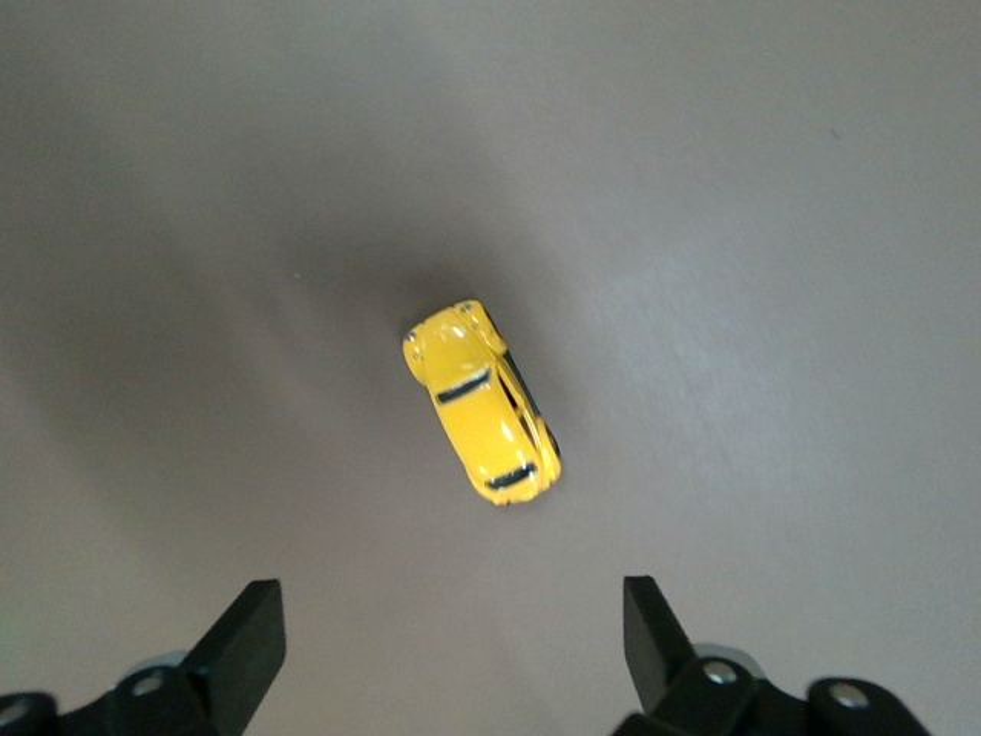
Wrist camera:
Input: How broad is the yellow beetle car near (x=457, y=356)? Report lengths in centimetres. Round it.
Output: 4cm
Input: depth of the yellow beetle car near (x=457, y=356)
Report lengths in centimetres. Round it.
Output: 27cm
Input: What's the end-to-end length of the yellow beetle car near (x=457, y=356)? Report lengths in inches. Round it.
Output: 4in
